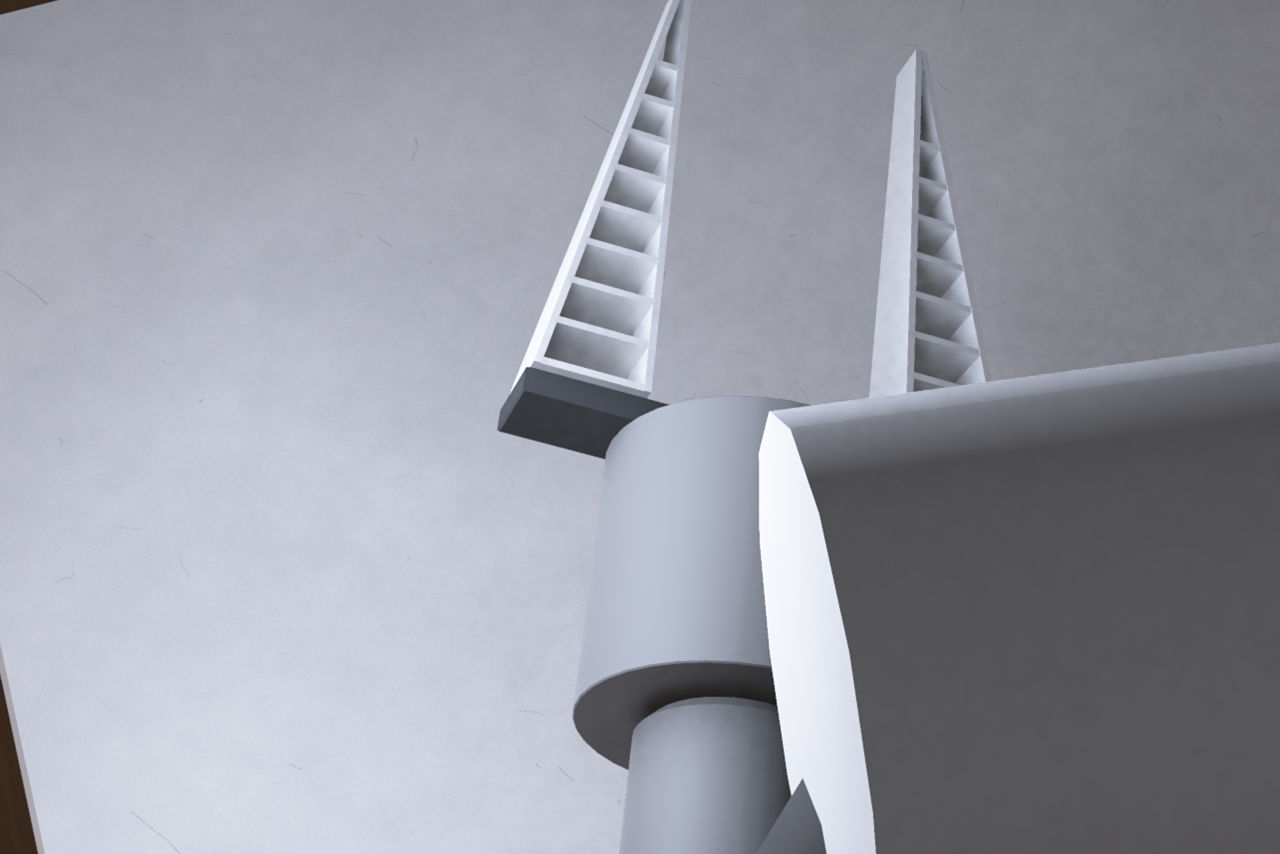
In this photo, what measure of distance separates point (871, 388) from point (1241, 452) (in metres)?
0.237

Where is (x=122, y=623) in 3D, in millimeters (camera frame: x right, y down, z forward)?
(-149, 57, 679)

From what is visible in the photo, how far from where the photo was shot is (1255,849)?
0.987 ft

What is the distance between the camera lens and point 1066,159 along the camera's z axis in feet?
2.502

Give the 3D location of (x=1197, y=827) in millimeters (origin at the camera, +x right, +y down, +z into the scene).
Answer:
(71, 51, 299)

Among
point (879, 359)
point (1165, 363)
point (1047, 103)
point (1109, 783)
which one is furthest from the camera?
point (1047, 103)

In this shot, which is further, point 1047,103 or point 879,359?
point 1047,103

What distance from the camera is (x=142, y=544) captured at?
0.692 metres

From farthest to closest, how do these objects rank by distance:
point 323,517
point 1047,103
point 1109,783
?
point 1047,103, point 323,517, point 1109,783

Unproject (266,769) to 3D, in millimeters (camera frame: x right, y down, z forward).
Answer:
(-104, 95, 655)

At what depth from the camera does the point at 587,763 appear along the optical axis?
0.655 m

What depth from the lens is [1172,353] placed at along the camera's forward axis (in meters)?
0.723

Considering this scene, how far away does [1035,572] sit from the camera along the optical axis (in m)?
0.300

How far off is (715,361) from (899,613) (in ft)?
1.406

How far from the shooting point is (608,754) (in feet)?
1.628

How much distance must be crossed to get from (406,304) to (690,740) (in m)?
0.305

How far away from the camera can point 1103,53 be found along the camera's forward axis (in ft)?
2.578

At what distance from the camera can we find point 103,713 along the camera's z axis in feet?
2.178

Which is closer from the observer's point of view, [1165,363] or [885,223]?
[1165,363]

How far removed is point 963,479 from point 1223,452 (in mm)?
34

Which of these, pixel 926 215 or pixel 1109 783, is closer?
pixel 1109 783

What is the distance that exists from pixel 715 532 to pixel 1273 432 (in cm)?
17.1

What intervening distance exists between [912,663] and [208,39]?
0.553m
